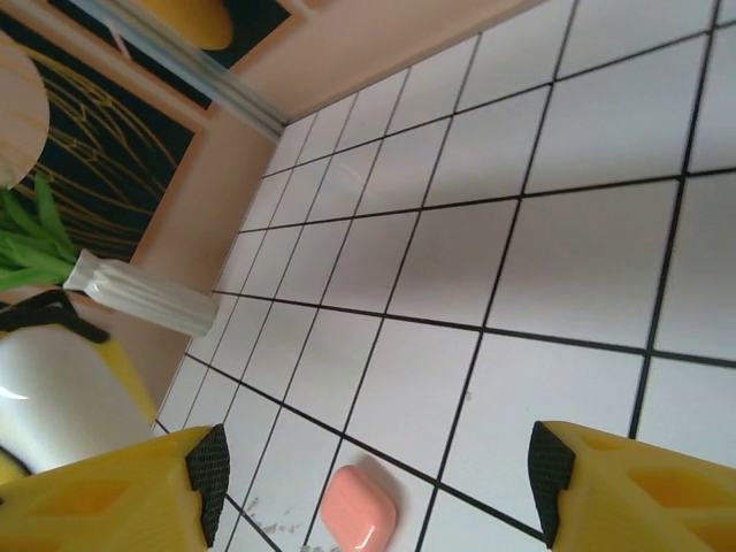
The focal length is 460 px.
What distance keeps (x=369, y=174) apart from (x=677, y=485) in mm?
449

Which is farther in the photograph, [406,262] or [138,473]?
[406,262]

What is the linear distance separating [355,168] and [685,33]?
32.0cm

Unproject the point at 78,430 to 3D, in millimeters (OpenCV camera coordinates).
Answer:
(-65, 34, 102)

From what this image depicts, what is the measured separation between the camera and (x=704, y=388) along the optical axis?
0.198 metres

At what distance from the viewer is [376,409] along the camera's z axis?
0.339 meters

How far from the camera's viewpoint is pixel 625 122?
0.284 m

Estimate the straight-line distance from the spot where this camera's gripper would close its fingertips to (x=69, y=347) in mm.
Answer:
78

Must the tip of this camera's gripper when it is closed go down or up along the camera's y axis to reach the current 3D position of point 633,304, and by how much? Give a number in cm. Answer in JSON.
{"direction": "up", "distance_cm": 2.2}

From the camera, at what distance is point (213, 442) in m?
0.087

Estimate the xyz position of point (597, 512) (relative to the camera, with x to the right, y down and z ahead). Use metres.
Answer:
(0.034, 0.034, 0.067)

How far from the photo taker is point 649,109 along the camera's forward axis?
0.901 feet

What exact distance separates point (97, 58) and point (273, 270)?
16.90 inches

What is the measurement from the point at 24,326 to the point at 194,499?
129 mm

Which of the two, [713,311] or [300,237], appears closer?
[713,311]

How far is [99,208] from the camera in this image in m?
0.669

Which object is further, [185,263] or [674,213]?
[185,263]

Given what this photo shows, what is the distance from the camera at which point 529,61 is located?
1.229ft

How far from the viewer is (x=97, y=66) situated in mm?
659

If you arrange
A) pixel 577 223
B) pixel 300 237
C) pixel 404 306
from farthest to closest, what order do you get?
pixel 300 237 > pixel 404 306 > pixel 577 223

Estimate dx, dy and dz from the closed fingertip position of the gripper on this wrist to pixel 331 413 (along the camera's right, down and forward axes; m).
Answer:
(-0.032, 0.075, 0.282)

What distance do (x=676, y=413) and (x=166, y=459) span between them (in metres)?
0.216

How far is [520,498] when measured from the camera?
9.30 inches

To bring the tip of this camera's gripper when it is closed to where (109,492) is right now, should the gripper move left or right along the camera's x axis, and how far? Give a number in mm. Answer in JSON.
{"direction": "left", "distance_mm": 42}

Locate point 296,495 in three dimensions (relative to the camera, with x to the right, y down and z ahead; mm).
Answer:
(-58, 173, 365)

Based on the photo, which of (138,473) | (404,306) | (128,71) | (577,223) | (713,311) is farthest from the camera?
(128,71)

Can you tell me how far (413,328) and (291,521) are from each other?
0.592 ft
